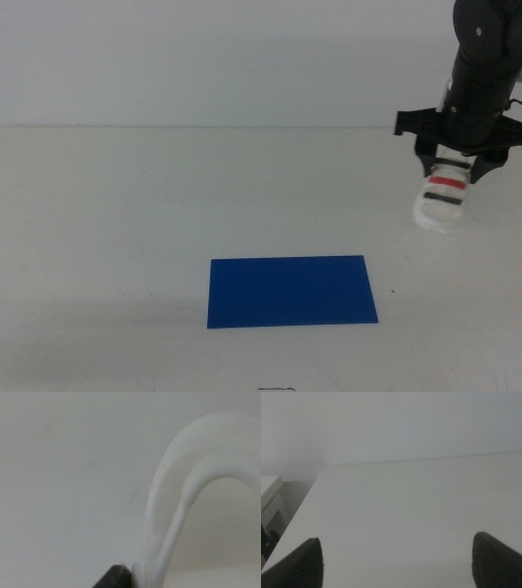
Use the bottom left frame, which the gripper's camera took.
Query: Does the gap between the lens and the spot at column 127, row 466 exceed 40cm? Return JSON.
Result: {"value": false}
